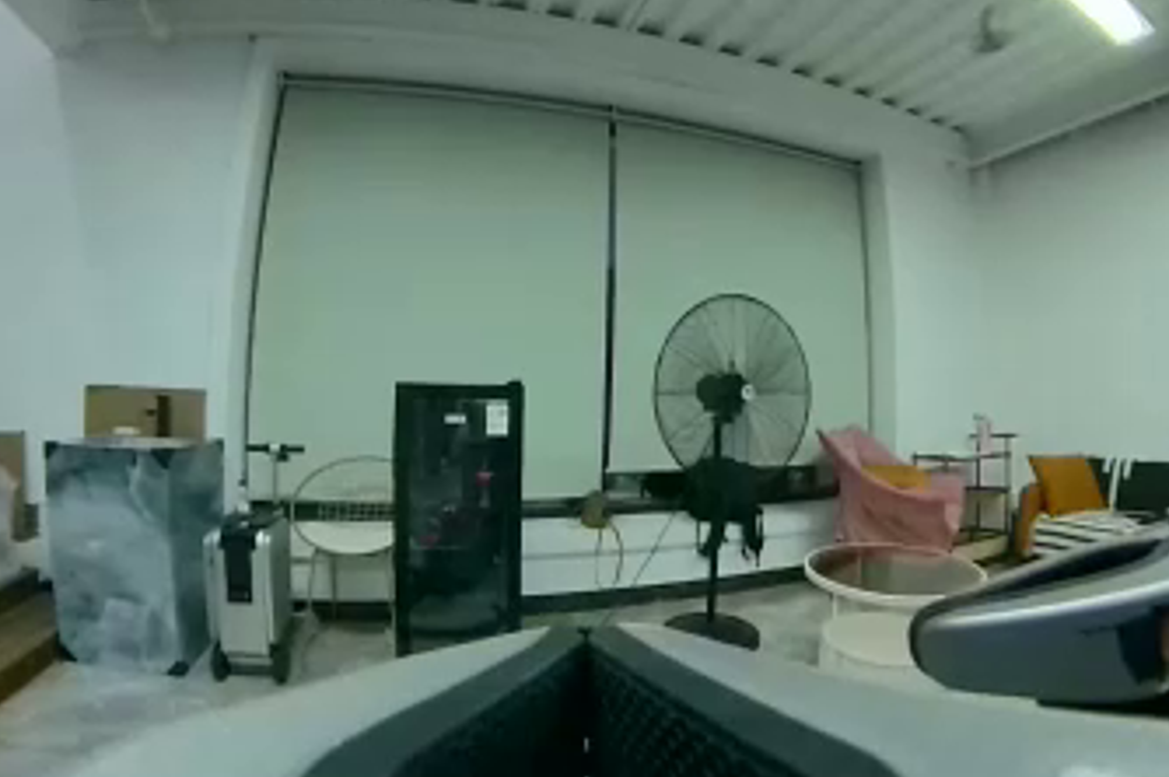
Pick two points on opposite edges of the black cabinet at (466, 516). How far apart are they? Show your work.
True size ≈ 38.1 cm
Endpoints: (393, 516), (519, 516)
Size in the image = 519 − 393 = 126 px
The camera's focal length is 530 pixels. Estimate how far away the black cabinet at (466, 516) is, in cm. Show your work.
Depth = focal length × true size / size in the image = 530 × 38.1 / 126 = 160.3 cm
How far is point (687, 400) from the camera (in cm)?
211.0
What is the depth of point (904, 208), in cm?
308.1
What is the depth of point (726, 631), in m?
2.08
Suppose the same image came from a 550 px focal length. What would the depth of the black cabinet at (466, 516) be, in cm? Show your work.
Depth = focal length × true size / size in the image = 550 × 38.1 / 126 = 166.3 cm
